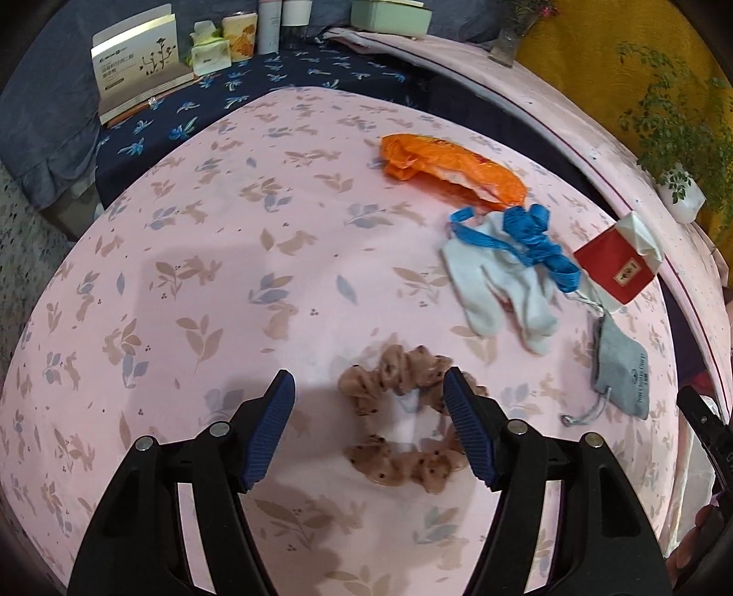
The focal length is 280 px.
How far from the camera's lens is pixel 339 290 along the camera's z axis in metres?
0.165

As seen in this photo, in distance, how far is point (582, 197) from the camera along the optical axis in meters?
0.295

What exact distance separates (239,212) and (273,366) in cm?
12.1

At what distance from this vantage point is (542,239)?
0.164 metres

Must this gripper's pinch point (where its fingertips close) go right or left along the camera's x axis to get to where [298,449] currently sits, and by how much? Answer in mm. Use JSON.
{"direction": "left", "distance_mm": 33}

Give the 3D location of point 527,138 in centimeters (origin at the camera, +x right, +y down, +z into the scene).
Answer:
(29.5, -29.3, 39.6)

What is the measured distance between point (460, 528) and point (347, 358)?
0.379ft

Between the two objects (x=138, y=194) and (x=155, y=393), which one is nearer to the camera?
(x=155, y=393)

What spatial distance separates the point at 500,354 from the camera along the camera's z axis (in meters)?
0.160

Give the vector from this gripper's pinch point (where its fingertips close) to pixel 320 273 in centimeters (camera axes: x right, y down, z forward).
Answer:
(-2.8, -4.9, 3.8)

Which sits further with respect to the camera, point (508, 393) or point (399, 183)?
point (399, 183)

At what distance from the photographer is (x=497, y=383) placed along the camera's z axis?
0.493 ft

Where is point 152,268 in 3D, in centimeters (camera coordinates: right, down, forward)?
(-15.0, -2.1, 15.4)

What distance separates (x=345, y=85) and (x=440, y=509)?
1.928 feet

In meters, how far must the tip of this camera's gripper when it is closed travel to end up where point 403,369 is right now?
0.018

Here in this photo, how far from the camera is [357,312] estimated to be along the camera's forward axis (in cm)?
15.9

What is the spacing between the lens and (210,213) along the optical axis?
0.184m

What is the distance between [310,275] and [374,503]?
5.22 inches

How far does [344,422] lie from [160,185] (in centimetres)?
25.7

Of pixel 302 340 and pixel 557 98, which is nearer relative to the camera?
pixel 302 340

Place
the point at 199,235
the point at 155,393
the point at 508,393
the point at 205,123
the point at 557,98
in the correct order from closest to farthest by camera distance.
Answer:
the point at 155,393 → the point at 508,393 → the point at 199,235 → the point at 205,123 → the point at 557,98

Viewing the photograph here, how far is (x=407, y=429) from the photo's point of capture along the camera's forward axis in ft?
0.434

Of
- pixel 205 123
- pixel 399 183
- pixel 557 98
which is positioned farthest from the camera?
pixel 557 98

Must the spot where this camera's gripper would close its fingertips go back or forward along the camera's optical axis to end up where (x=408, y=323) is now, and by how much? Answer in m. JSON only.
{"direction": "forward", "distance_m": 0.030}

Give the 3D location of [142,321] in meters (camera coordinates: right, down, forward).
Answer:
(-0.141, 0.014, 0.135)

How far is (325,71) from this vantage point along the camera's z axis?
43.2 centimetres

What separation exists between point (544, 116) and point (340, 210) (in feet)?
1.398
